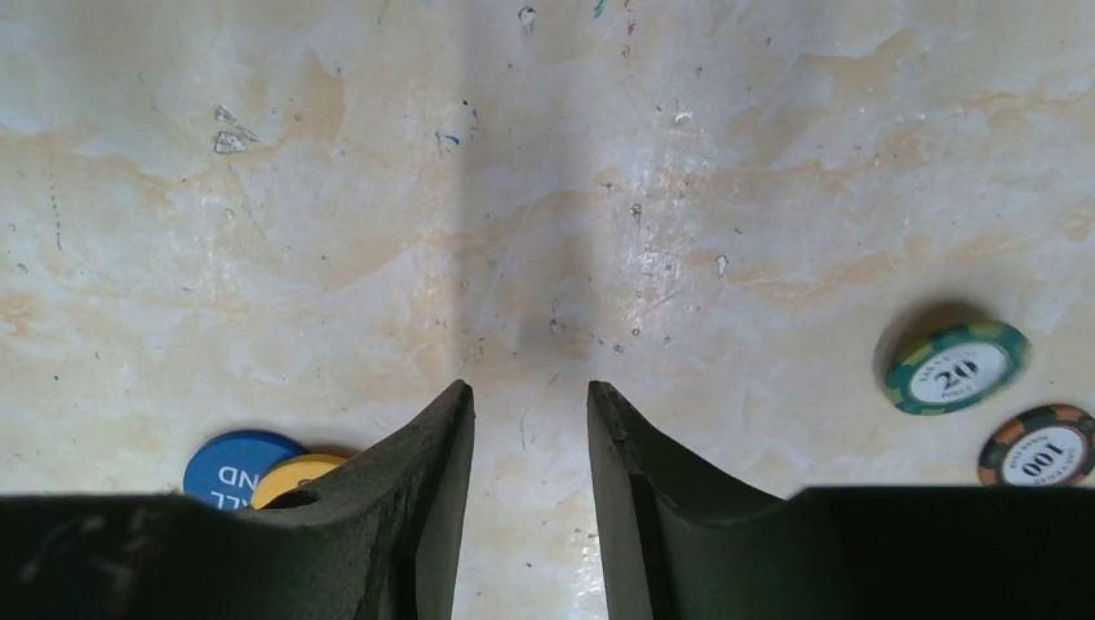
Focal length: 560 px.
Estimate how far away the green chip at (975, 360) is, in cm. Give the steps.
Real size ≈ 4.5 cm
Edges: (887, 394), (1028, 341)
Size in pixels = √((1028 - 887)² + (394 - 341)²) = 151 px
Distance = focal length × real size / size in pixels = 560 × 4.5 / 151 = 16.7 cm
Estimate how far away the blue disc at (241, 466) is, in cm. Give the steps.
Real size ≈ 2.0 cm
Edges: (215, 438), (256, 483)
Size in pixels = √((256 - 215)² + (483 - 438)²) = 61 px
Distance = focal length × real size / size in pixels = 560 × 2.0 / 61 = 18.4 cm
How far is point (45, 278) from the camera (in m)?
0.159
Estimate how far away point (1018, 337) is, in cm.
17.0
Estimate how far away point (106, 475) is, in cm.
18.7
